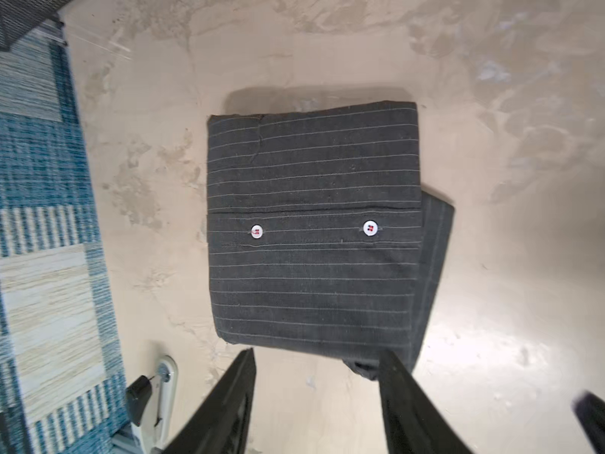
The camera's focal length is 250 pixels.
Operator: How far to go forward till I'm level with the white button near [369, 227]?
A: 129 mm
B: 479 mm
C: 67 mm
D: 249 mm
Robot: A
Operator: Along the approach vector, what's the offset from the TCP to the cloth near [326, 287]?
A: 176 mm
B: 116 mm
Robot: B
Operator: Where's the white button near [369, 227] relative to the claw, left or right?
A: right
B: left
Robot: A
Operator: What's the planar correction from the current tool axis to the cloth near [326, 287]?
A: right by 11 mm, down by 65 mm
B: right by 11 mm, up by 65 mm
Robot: A
